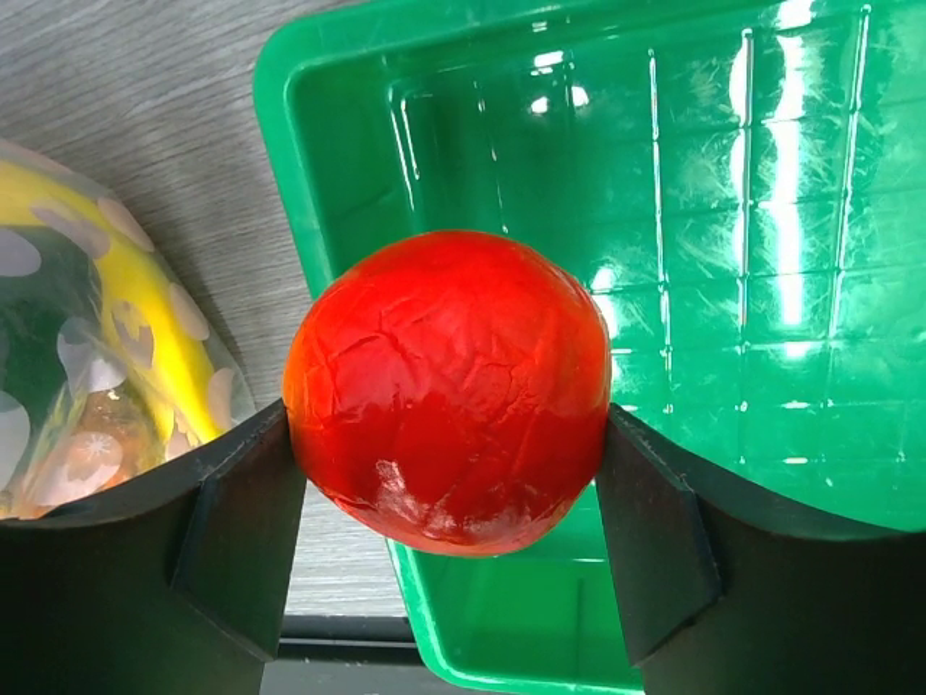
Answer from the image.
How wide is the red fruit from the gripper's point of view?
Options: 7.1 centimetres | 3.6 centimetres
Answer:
7.1 centimetres
